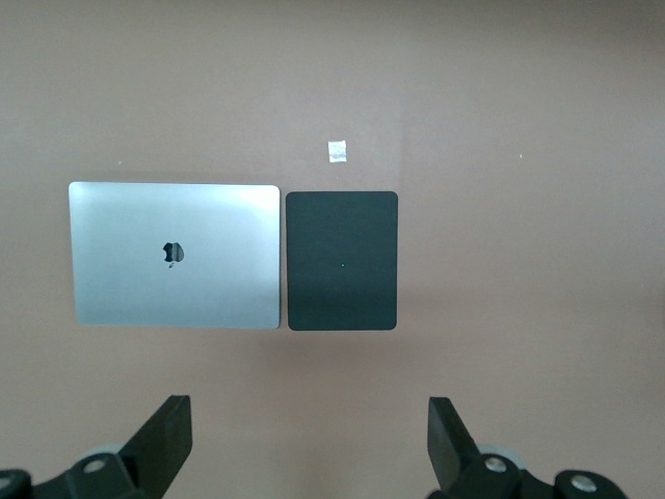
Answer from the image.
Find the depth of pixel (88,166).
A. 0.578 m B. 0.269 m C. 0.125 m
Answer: A
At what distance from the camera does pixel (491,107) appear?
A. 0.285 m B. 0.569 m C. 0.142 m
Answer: B
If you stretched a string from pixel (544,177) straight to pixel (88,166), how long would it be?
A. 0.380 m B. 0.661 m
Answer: B
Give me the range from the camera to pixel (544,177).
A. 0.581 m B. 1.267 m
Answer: A
